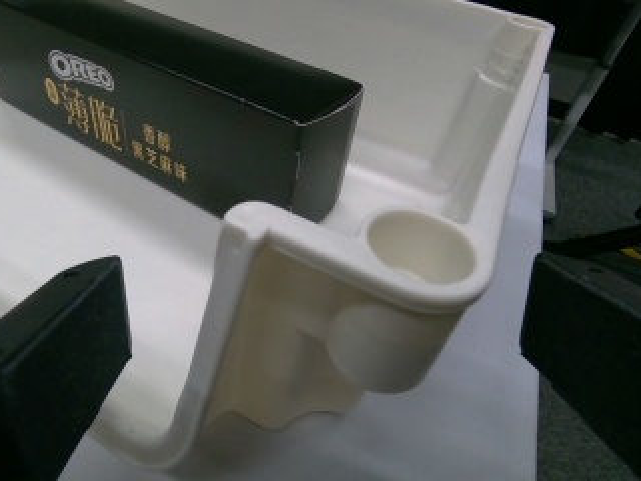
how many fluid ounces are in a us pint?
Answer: there are 16 fluid ounces in a us pint.
Compared with the Oreo box at [163, 121], is pixel [591, 75] farther from the camera? Answer yes or no.
Answer: Yes.
Guess how far pixel [107, 315] is from the lens. Measure in m. A rough figure will do.
Answer: 0.08 m.
how far apart the Oreo box at [163, 121] and pixel [585, 91]
Measure in m. A rough figure will do.
Answer: 1.80 m.
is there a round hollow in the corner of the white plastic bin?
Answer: yes, there is
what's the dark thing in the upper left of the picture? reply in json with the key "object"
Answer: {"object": "oreo box"}
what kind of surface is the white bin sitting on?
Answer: it's sitting on a table with a white covering.
